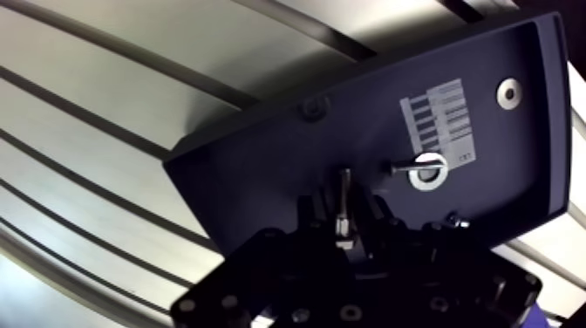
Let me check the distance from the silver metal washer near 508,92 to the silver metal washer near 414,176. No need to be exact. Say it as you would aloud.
seven centimetres

